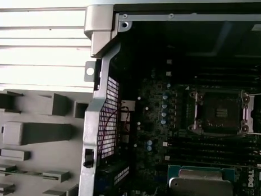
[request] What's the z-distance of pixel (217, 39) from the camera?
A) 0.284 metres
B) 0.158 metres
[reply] A) 0.284 metres
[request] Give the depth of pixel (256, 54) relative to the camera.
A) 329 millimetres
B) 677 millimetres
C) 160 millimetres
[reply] A) 329 millimetres
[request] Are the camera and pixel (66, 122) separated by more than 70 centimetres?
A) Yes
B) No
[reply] B) No
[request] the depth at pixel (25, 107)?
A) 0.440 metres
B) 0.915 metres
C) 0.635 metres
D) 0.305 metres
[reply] A) 0.440 metres
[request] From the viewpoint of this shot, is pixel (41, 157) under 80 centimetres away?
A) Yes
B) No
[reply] A) Yes
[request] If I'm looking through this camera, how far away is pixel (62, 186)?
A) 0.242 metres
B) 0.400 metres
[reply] B) 0.400 metres
